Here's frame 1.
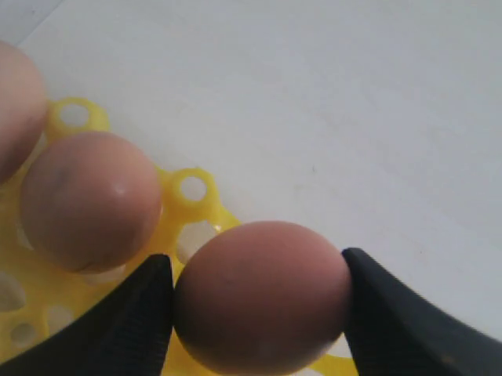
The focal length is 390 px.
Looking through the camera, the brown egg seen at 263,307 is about 9.2 centimeters away.
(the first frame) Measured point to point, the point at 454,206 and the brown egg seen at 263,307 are 16.9 centimeters apart.
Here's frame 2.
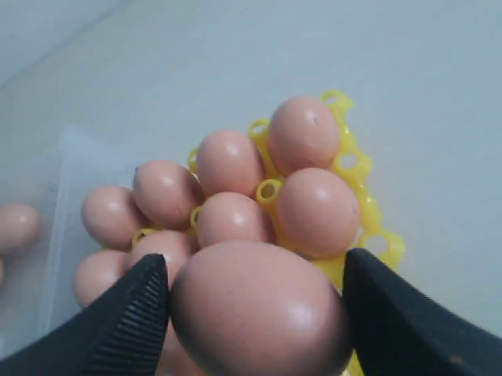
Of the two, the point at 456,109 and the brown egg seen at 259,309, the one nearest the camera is the brown egg seen at 259,309.
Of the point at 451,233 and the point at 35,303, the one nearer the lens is the point at 451,233.
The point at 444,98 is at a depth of 24.9 centimeters.
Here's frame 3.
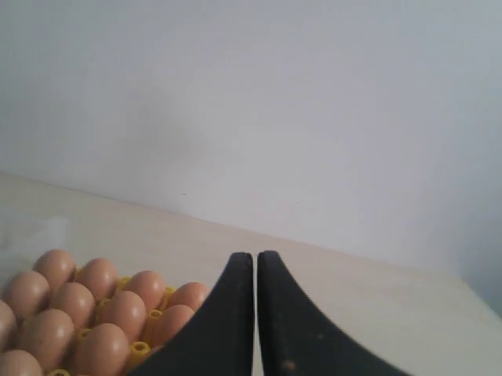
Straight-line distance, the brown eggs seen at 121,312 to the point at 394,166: 50.1 centimeters.
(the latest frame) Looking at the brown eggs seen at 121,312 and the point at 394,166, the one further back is the point at 394,166.
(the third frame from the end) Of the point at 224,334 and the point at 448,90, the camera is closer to the point at 224,334.
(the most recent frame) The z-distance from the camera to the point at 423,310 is 60.2 centimeters.
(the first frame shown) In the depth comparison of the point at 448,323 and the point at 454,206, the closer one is the point at 448,323.
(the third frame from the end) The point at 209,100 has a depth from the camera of 19.6 centimeters.
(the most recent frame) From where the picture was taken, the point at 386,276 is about 67.9 centimeters away.
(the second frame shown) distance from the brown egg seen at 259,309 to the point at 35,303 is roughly 33.5 centimeters
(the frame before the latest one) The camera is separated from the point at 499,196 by 21.3 centimeters.
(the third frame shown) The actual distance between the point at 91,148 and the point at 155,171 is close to 12.1 centimeters.
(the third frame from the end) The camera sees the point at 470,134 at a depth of 23.2 centimeters.
